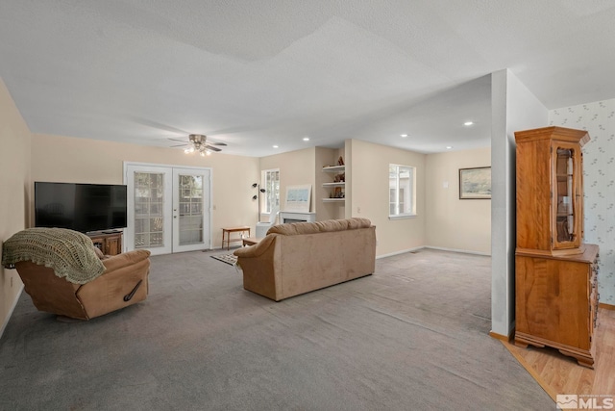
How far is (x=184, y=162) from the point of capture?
6.82m

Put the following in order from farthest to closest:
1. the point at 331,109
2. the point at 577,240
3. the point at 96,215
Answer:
1. the point at 96,215
2. the point at 331,109
3. the point at 577,240

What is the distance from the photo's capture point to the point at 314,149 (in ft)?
21.4

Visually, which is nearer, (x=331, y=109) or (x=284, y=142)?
(x=331, y=109)

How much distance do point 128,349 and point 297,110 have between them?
3163 millimetres

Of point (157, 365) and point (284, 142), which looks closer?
point (157, 365)

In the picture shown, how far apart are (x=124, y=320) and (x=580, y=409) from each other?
378 centimetres

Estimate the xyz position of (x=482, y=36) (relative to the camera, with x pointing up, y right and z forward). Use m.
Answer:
(1.23, 1.28, 2.10)

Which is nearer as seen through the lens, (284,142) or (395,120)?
(395,120)

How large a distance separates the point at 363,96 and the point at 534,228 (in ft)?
6.98

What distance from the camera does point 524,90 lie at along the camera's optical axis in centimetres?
299

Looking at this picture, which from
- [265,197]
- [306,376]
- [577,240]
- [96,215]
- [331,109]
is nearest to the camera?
[306,376]

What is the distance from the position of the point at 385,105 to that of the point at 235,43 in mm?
2111

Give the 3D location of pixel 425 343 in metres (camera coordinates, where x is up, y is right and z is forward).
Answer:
(-1.21, 1.04, 2.54)

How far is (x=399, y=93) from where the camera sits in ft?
10.6

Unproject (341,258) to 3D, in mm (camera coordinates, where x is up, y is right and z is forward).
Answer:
(-775, 500, 4234)

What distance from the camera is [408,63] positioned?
8.22ft

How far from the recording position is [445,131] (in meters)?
4.99

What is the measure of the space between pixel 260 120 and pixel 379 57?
2.32m

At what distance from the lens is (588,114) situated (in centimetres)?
354

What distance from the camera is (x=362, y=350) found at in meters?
2.40

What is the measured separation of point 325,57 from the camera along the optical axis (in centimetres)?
240

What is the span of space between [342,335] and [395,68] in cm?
248
